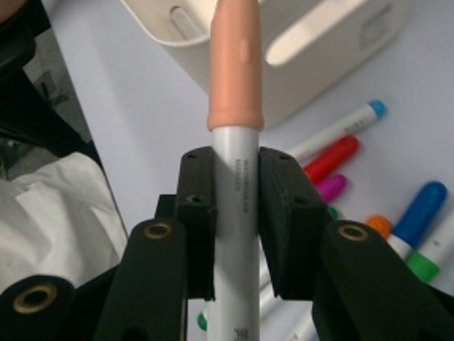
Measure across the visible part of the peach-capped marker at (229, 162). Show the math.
Physical size ≈ 1.3 cm
Endpoints: (214, 162), (257, 162)
Size in the image = 257 - 214 = 43 px
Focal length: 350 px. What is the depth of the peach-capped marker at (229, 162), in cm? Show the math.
Depth = focal length × physical size / size in the image = 350 × 1.3 / 43 = 10.6 cm
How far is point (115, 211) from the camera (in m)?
0.455
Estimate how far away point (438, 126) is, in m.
0.251
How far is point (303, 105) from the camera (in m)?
0.299
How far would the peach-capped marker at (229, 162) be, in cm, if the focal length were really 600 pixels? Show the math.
Depth = focal length × physical size / size in the image = 600 × 1.3 / 43 = 18.1 cm
